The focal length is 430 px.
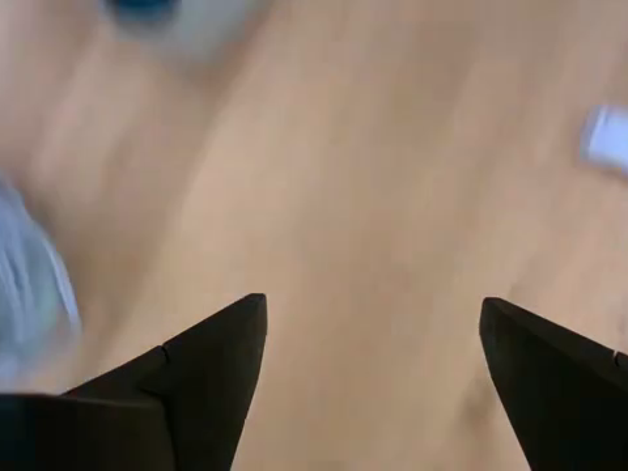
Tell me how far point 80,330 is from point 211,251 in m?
0.101

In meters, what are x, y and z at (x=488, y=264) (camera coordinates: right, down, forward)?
(0.125, 0.021, 0.296)

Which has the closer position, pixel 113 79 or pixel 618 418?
pixel 618 418

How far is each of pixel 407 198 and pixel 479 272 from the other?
0.074 metres

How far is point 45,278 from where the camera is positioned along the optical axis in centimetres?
26.7

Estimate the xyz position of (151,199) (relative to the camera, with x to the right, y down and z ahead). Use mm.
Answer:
(-107, -24, 285)

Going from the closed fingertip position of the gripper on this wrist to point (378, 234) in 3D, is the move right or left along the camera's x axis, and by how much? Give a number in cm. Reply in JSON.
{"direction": "right", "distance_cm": 3.0}

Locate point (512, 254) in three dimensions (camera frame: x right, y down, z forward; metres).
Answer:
(0.142, 0.014, 0.296)

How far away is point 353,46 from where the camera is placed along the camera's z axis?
0.944 feet

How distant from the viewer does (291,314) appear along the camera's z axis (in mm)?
291

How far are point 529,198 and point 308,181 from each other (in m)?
0.158

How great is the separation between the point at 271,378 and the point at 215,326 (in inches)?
8.78

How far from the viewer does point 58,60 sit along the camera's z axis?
0.280 m

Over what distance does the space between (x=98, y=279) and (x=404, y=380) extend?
0.721ft

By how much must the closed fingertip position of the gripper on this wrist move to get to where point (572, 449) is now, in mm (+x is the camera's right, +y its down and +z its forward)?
(29, 16, -40)

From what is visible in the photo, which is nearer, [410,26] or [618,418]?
[618,418]

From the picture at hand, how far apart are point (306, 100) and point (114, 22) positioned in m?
0.133

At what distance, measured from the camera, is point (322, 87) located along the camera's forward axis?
0.288m

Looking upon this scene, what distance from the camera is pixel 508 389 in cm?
9.0

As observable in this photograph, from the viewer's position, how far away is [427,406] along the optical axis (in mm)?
297

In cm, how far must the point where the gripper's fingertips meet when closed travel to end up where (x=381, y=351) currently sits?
19.8

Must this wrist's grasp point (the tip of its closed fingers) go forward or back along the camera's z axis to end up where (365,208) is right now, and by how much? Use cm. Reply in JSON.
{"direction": "forward", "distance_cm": 18.2}

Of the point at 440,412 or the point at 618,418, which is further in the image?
the point at 440,412

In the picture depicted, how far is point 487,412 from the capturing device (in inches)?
11.77

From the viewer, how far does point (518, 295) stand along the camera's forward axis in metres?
0.298
